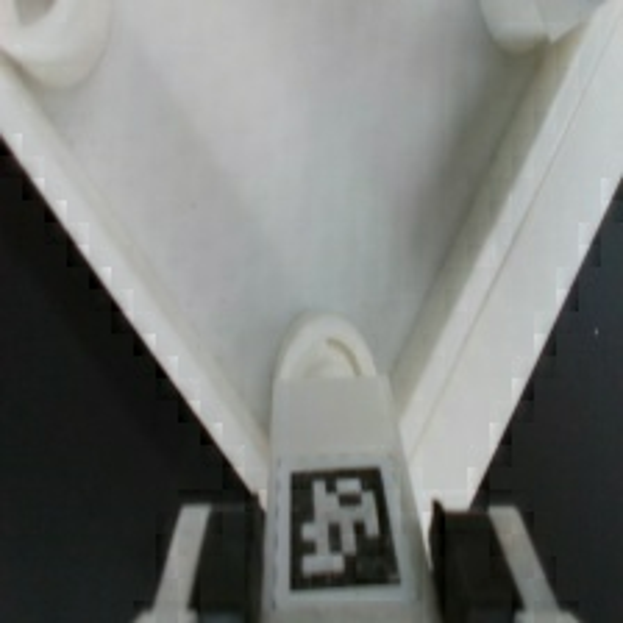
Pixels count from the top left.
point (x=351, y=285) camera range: 161 millimetres
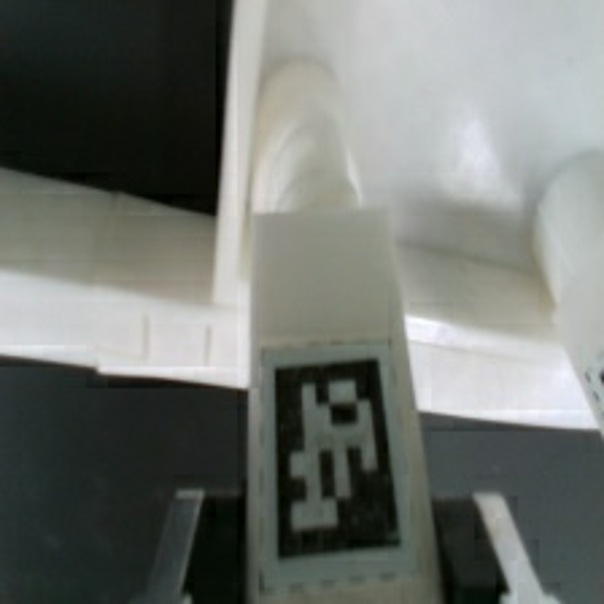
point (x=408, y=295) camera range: 157 millimetres
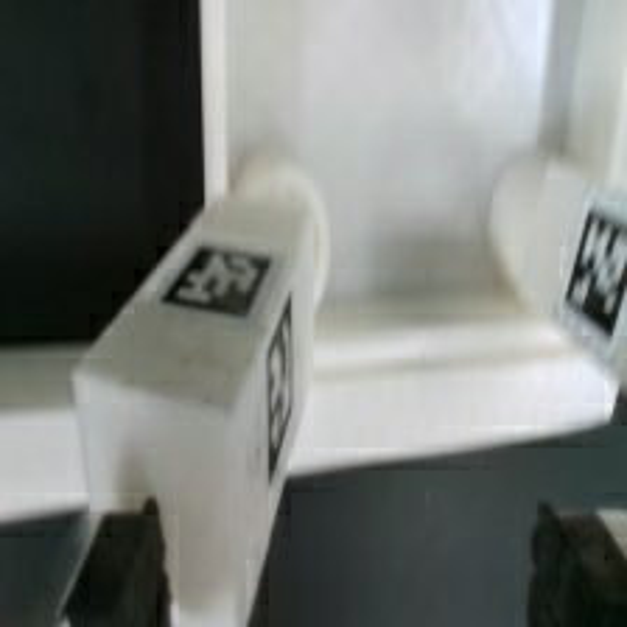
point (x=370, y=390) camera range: 171 millimetres
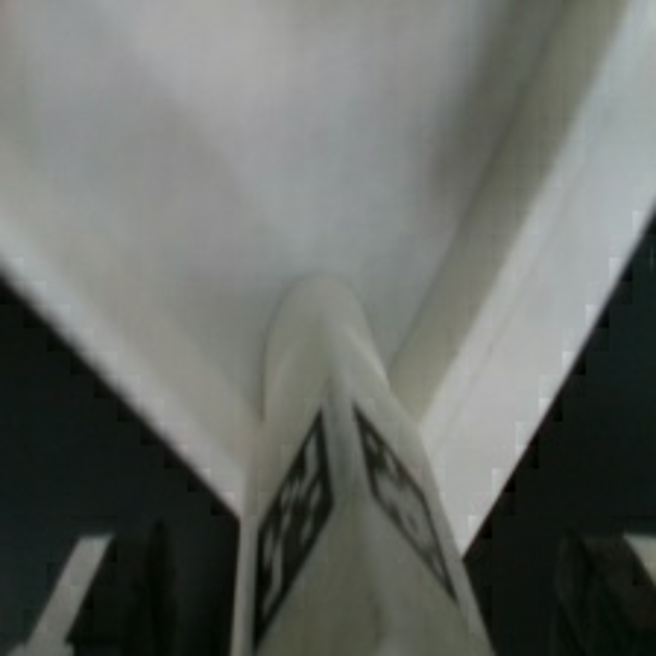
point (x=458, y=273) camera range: 137 millimetres
